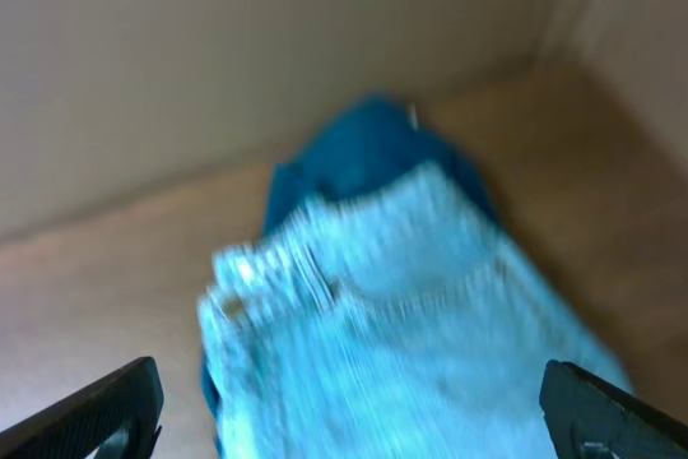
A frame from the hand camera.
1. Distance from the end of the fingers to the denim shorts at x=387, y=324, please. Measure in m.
around 0.197 metres
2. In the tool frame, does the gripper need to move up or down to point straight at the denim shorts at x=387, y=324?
down
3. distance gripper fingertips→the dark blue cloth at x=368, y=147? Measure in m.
around 0.279 metres
